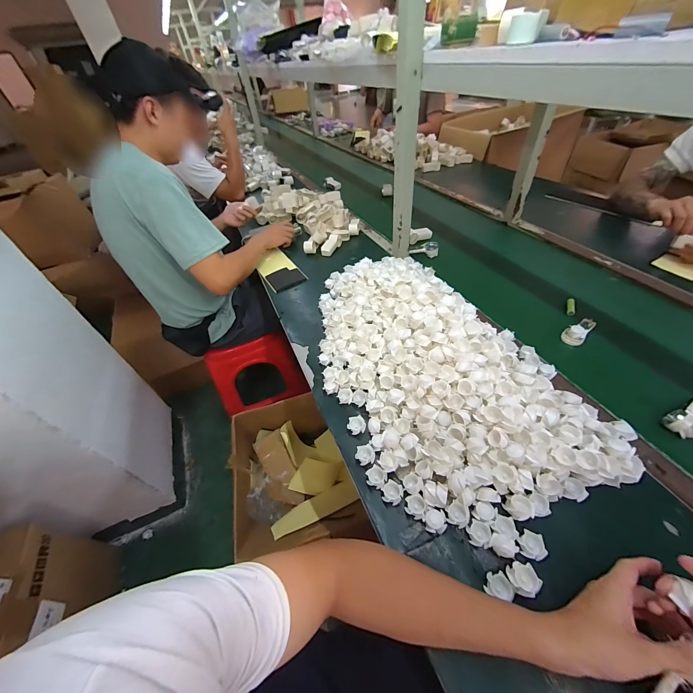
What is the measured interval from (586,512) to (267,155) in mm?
2095

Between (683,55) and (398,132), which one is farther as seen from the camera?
(398,132)

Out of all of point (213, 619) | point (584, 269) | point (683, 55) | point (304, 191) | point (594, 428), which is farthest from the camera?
point (304, 191)

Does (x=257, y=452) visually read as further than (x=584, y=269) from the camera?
Yes

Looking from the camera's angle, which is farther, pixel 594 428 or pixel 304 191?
pixel 304 191

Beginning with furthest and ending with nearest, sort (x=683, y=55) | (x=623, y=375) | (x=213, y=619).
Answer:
(x=623, y=375)
(x=683, y=55)
(x=213, y=619)

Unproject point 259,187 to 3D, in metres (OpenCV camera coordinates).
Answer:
(-0.460, -0.837, 1.532)

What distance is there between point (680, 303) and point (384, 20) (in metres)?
1.021

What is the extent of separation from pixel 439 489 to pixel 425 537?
0.066 m

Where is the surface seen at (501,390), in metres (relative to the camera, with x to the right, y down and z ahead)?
(0.254, 0.071, 0.476)

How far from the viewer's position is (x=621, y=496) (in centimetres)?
40.2

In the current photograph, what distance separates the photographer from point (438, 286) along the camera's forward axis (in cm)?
67.7

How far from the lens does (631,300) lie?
68.9 centimetres

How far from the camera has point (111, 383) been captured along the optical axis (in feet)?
3.237

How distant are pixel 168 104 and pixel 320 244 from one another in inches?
20.32

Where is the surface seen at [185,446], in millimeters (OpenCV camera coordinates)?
(-745, 465, 1351)

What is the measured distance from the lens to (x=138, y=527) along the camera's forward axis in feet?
3.642

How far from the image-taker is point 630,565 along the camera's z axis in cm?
31.8

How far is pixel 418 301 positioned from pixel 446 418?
0.778ft

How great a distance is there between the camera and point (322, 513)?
0.834 meters

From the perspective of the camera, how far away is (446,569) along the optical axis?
0.385 meters

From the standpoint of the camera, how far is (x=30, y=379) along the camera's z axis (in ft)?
2.408

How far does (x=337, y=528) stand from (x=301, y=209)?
3.654 feet
